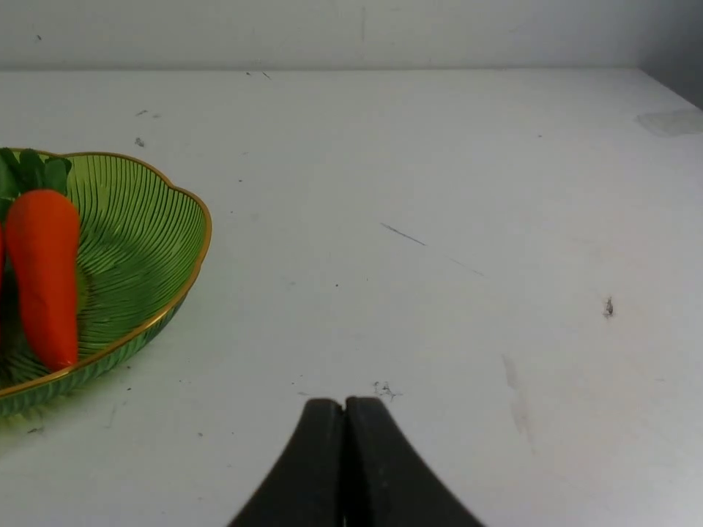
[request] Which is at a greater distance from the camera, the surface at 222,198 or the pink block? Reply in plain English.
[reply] I can't tell, because I don't see any pink block.
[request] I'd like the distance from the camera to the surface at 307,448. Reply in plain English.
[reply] From the lens, the surface at 307,448 is about 3.7 inches away.
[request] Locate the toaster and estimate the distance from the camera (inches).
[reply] This photo doesn't show any toaster.
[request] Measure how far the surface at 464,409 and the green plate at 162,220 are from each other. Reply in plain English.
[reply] From the surface at 464,409 to the green plate at 162,220 it is 8.6 inches.
